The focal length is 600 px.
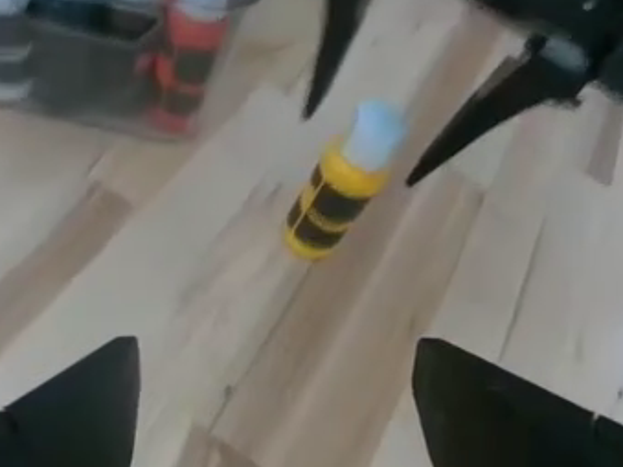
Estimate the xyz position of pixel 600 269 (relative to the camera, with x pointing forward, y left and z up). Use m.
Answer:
(0.439, -0.198, -0.026)

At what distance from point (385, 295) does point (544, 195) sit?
0.177 metres

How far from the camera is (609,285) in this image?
432 millimetres

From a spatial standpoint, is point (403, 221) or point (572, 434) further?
point (403, 221)

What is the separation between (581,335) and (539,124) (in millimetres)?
194

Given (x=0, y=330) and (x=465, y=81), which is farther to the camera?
(x=465, y=81)

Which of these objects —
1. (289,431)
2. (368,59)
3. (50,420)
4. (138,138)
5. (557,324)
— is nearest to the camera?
(50,420)

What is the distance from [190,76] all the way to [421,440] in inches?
9.11

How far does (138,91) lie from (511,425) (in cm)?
30.2

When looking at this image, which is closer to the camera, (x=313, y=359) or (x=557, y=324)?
(x=313, y=359)

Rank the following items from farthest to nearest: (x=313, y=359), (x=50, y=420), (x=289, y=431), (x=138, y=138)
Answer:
(x=138, y=138) → (x=313, y=359) → (x=289, y=431) → (x=50, y=420)

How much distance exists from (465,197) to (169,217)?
0.693 ft

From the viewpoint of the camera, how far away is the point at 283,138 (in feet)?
1.314

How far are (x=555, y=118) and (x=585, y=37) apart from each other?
0.298 metres

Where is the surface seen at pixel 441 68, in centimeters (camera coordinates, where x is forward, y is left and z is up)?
(51.2, -10.5, 13.5)

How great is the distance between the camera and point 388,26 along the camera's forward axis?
20.51 inches

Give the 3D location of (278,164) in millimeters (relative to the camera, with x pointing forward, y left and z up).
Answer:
(386, 22, 44)

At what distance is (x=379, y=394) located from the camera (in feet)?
1.044

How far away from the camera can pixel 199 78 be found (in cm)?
33.4

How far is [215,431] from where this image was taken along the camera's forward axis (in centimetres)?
27.4

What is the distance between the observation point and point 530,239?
0.429 meters

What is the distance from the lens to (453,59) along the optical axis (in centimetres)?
52.5

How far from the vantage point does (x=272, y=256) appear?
343mm
